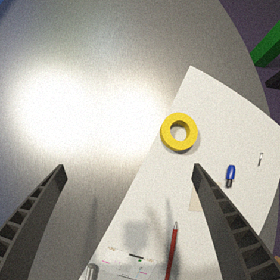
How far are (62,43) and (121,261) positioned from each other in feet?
1.45

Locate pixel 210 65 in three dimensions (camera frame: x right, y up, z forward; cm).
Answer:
(14.4, 15.1, 28.4)

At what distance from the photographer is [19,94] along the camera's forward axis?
0.26 metres

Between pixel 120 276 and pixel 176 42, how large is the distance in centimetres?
45.9

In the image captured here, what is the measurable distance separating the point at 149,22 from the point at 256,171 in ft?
1.28

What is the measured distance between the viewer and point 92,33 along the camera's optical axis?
0.29m

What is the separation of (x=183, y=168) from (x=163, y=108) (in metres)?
0.10

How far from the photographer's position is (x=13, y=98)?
25.4 centimetres

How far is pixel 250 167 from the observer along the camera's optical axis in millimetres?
250

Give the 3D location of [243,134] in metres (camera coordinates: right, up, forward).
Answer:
(0.195, 0.011, 0.260)

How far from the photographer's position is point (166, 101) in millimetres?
264

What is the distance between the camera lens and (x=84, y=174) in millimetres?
237

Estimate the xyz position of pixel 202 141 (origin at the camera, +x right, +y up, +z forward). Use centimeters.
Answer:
(10.4, -0.2, 25.4)

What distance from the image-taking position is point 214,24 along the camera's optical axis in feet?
1.03

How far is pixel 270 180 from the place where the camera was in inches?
9.72

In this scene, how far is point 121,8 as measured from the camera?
307 millimetres

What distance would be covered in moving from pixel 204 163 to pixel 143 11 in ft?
1.21

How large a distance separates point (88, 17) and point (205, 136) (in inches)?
14.83
